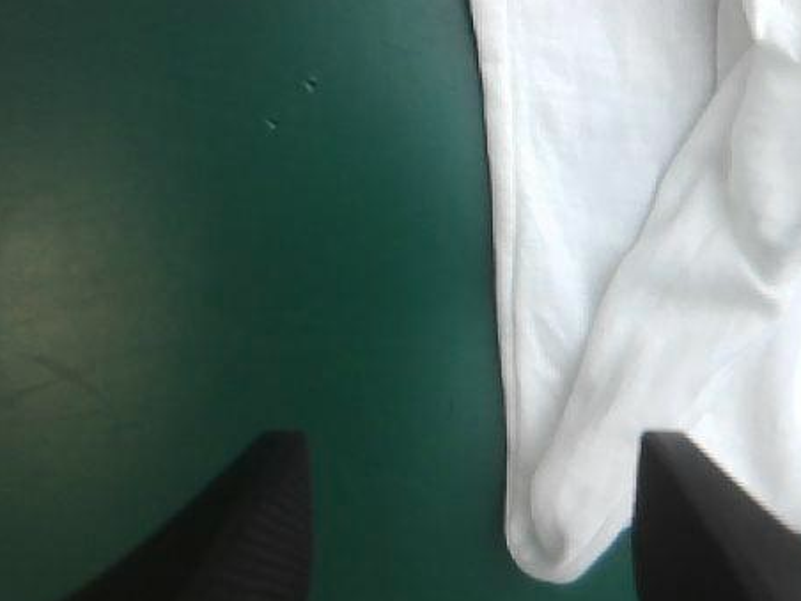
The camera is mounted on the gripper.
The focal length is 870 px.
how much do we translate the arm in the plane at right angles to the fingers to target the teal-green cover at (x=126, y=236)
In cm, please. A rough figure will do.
left 9 / up 0
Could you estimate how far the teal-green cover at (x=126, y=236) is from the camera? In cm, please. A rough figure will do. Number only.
22
